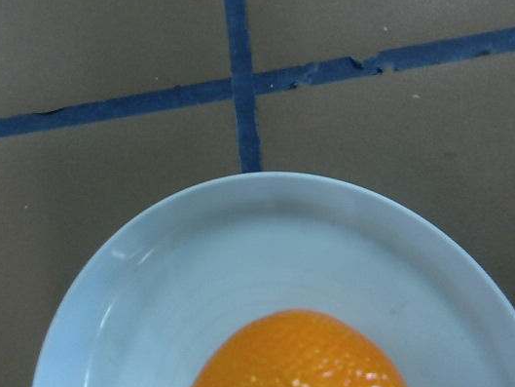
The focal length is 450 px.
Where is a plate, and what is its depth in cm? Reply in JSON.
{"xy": [246, 246], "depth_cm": 18.3}
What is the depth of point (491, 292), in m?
0.15
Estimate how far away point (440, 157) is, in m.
0.18
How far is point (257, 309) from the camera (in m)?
0.18
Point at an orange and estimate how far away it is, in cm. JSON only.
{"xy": [296, 365], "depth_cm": 13.4}
